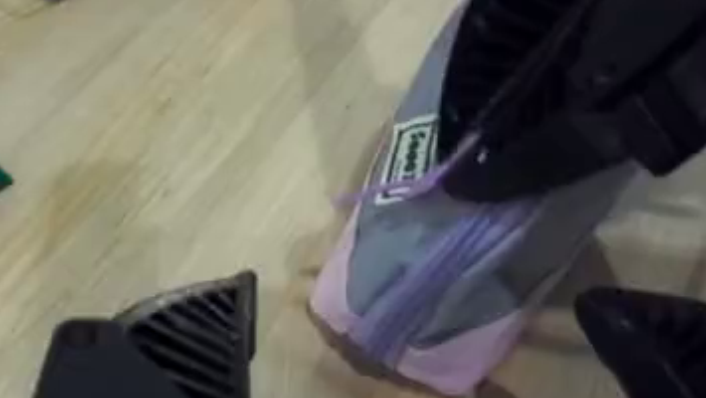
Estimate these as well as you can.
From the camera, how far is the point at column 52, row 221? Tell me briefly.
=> It's 289 millimeters away.
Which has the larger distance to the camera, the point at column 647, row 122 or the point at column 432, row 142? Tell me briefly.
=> The point at column 432, row 142 is farther.
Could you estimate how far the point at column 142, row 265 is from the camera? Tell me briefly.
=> Somewhere near 286 millimeters.
